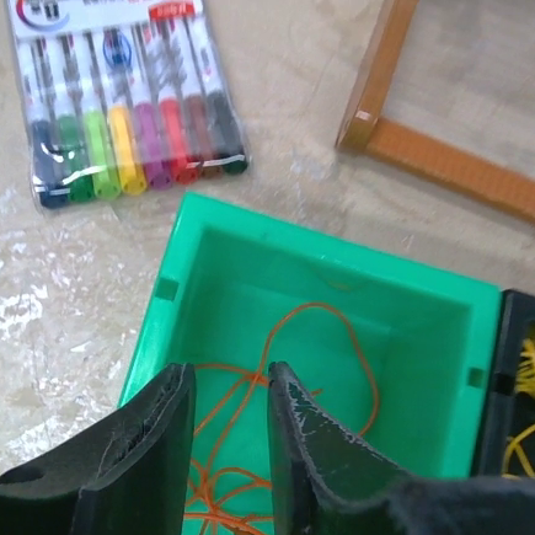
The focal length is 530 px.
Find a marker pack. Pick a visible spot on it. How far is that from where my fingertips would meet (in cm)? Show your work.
Where the fingertips would meet: at (229, 375), depth ≈ 14.8 cm
Marker pack: at (123, 89), depth ≈ 25.8 cm
Forward = object depth - fingertip depth = 25.8 - 14.8 = 11.0 cm
Right of the fingertips ≈ -5.8 cm
Down from the fingertips ≈ -12.1 cm
Straight-line distance = √(forward² + right² + down²) = √(11.0² + (-5.8)² + (-12.1)²) = 17.4 cm
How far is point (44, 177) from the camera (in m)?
0.244
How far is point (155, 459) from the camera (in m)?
0.086
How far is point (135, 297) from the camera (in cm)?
25.3
